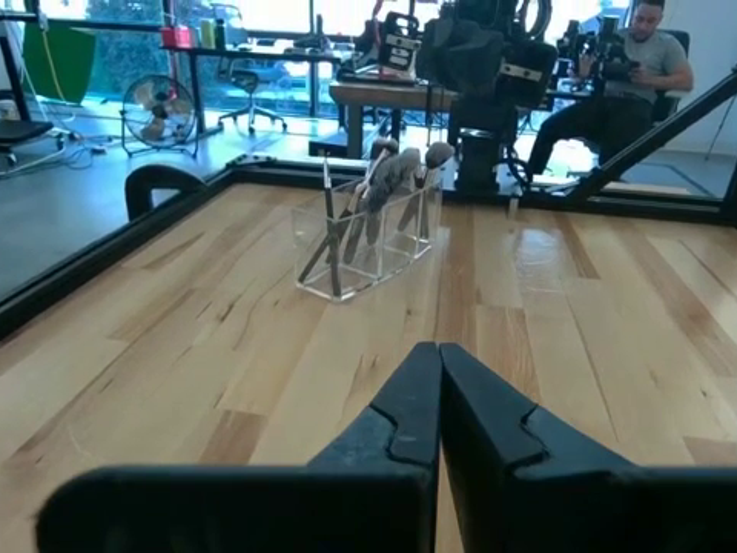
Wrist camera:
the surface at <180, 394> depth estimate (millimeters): 340
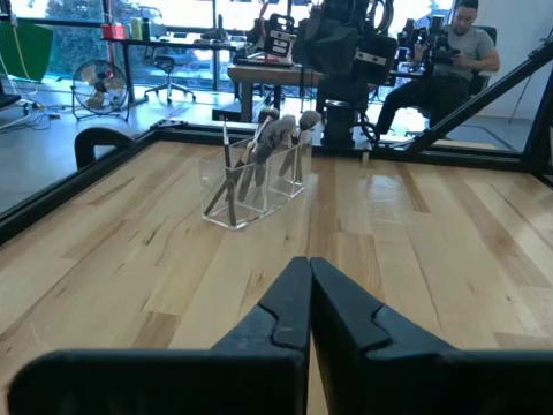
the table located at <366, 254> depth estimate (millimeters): 420
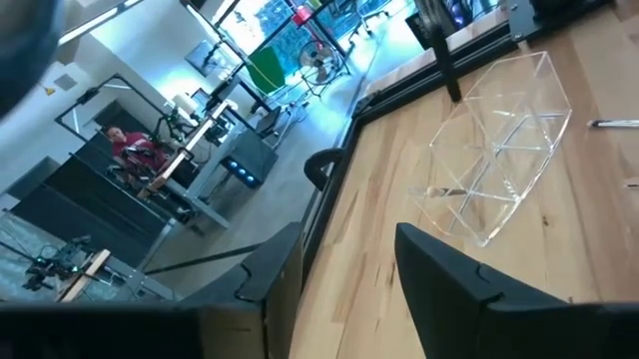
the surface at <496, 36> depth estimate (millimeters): 524
